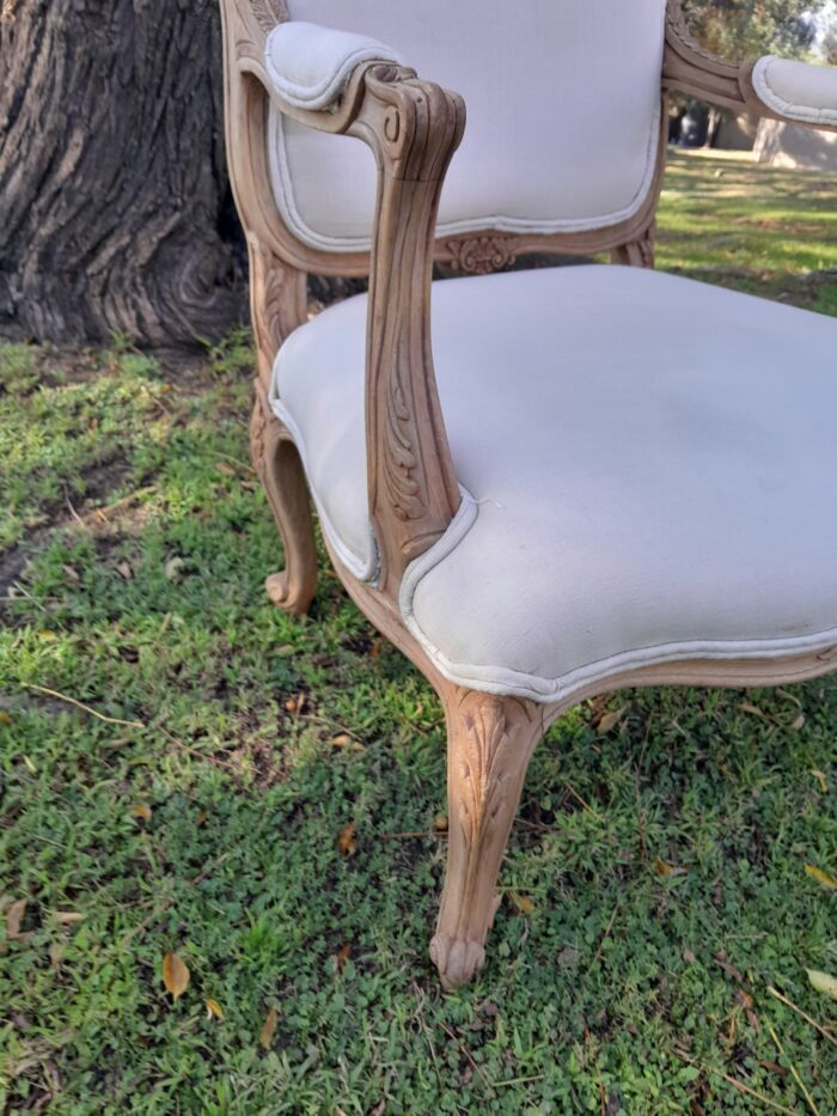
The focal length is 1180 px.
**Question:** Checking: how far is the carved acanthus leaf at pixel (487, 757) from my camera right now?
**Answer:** 948 mm

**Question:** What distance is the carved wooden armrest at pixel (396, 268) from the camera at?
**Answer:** 897 mm

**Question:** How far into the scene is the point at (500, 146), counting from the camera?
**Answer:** 1384 mm

